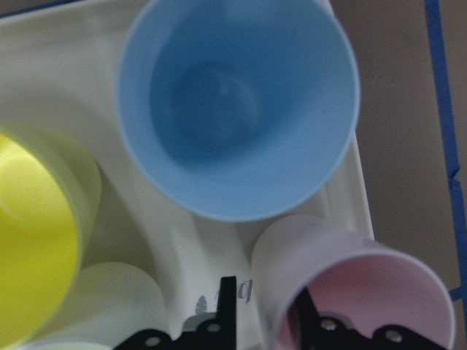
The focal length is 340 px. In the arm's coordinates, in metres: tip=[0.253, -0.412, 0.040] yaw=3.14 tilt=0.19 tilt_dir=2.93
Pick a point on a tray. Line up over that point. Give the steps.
Tray: at (60, 50)
Going straight down, the gripper lands at: (261, 297)
Offset right in the picture ≈ -0.090 m
Offset up in the picture ≈ 0.119 m
Picture right, in the arm's axes = (cos(yaw), sin(yaw)) = (cos(3.14), sin(3.14)) = (-1.000, 0.002)
Picture up, in the arm's axes = (-sin(yaw), cos(yaw)) = (-0.002, -1.000)
Move = offset right × picture right + offset up × picture up = -0.090 × (-1.000, 0.002) + 0.119 × (-0.002, -1.000) = (0.090, -0.119) m
Target = tip + move = (0.253, -0.412) + (0.090, -0.119) = (0.343, -0.531) m
Length of the move = √(0.090² + (-0.119)²) = 0.149 m
Lined up before moving (within 0.02 m)? 0.149 ≥ 0.02, so no
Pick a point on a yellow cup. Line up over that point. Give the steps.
Yellow cup: at (47, 225)
Going straight down, the gripper lands at: (261, 297)
Offset right in the picture ≈ -0.104 m
Offset up in the picture ≈ 0.032 m
Picture right, in the arm's axes = (cos(yaw), sin(yaw)) = (cos(3.14), sin(3.14)) = (-1.000, 0.002)
Picture up, in the arm's axes = (-sin(yaw), cos(yaw)) = (-0.002, -1.000)
Move = offset right × picture right + offset up × picture up = -0.104 × (-1.000, 0.002) + 0.032 × (-0.002, -1.000) = (0.104, -0.032) m
Target = tip + move = (0.253, -0.412) + (0.104, -0.032) = (0.357, -0.444) m
Length of the move = √(0.104² + (-0.032)²) = 0.109 m
Lined up before moving (within 0.02 m)? 0.109 ≥ 0.02, so no
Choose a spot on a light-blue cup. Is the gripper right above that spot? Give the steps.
Light-blue cup: at (237, 98)
Going straight down, the gripper lands at: (261, 297)
Offset right in the picture ≈ -0.003 m
Offset up in the picture ≈ 0.094 m
Picture right, in the arm's axes = (cos(yaw), sin(yaw)) = (cos(3.14), sin(3.14)) = (-1.000, 0.002)
Picture up, in the arm's axes = (-sin(yaw), cos(yaw)) = (-0.002, -1.000)
Move = offset right × picture right + offset up × picture up = -0.003 × (-1.000, 0.002) + 0.094 × (-0.002, -1.000) = (0.003, -0.094) m
Target = tip + move = (0.253, -0.412) + (0.003, -0.094) = (0.256, -0.506) m
Length of the move = √(0.003² + (-0.094)²) = 0.094 m
Lined up (within 0.02 m)? 0.094 ≥ 0.02, so no
